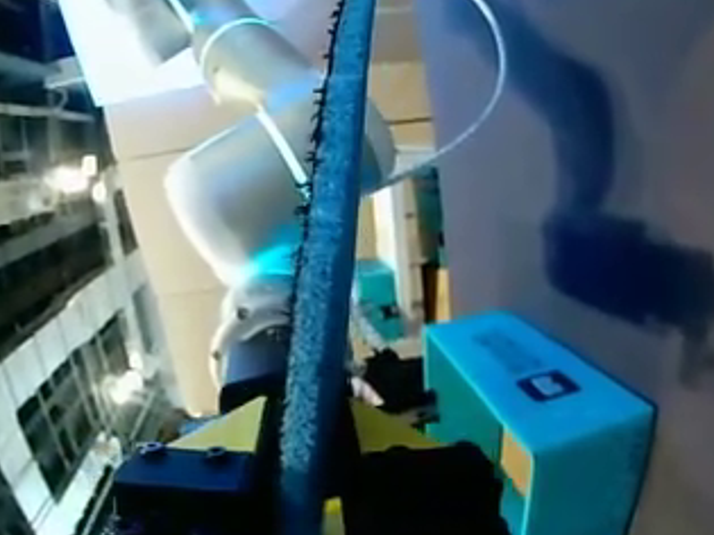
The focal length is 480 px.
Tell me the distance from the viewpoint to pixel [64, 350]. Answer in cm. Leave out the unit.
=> 457.2
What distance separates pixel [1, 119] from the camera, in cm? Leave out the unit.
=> 398.3
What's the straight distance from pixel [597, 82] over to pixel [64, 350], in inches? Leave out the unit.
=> 217.8
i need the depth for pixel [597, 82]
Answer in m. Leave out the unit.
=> 0.406
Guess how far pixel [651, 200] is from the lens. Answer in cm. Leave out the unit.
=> 36.6
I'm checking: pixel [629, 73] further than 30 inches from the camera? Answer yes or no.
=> no
